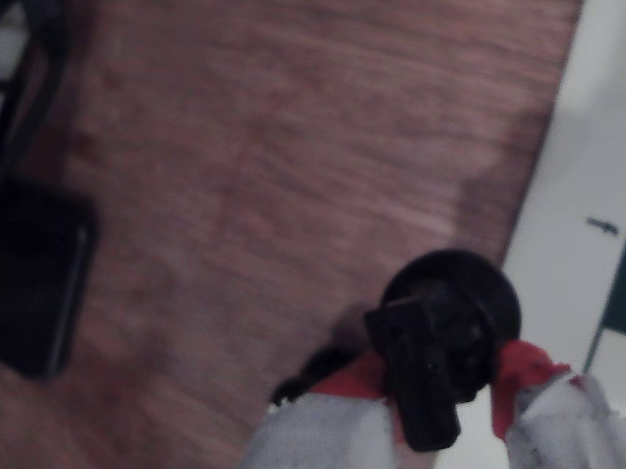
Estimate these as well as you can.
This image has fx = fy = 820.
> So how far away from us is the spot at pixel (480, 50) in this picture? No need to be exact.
about 16 centimetres
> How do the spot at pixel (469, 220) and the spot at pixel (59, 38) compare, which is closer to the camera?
the spot at pixel (469, 220)
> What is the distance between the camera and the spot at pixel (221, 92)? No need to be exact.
about 18 centimetres
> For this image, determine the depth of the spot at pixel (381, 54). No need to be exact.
about 17 centimetres
